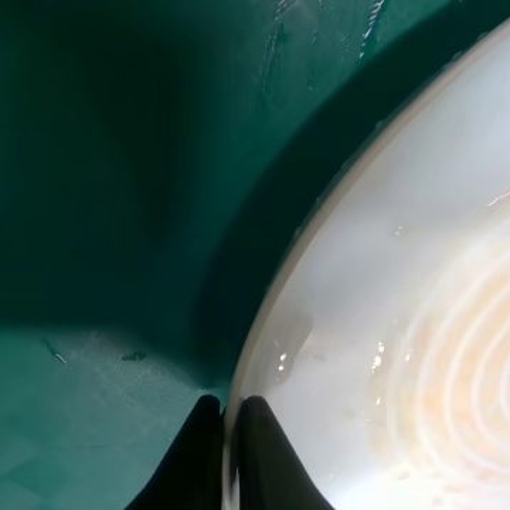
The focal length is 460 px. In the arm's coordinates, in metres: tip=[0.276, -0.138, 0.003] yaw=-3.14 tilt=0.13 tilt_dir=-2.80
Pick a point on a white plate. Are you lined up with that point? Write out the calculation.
White plate: at (462, 367)
Spot straight below the gripper: (220, 387)
Gap right in the picture ≈ 0.057 m
Gap up in the picture ≈ 0.002 m
Picture right, in the arm's axes = (cos(yaw), sin(yaw)) = (cos(-3.14), sin(-3.14)) = (-1.000, -0.002)
Picture up, in the arm's axes = (-sin(yaw), cos(yaw)) = (0.002, -1.000)
Move = gap right · picture right + gap up · picture up = 0.057 · (-1.000, -0.002) + 0.002 · (0.002, -1.000) = (-0.057, -0.002) m
New position = tip + move = (0.276, -0.138) + (-0.057, -0.002) = (0.219, -0.140) m
Length of the move = √((-0.057)² + (-0.002)²) = 0.057 m
Lined up (within 0.02 m)? 0.057 ≥ 0.02, so no
